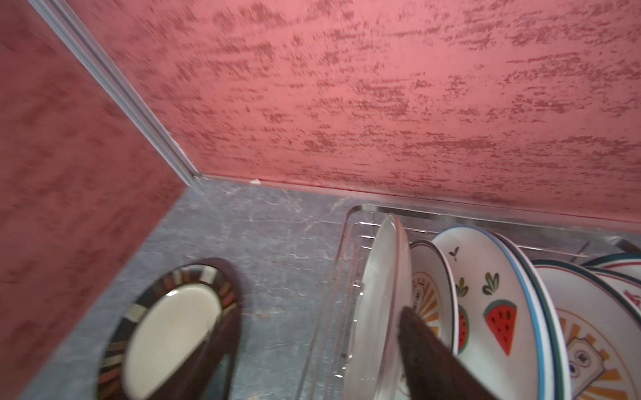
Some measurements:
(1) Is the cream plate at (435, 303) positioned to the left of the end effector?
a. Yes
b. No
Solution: b
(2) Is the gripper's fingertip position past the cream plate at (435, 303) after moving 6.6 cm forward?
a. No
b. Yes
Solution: a
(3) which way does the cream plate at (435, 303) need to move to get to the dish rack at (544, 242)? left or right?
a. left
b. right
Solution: b
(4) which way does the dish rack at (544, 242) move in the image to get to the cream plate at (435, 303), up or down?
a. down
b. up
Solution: a
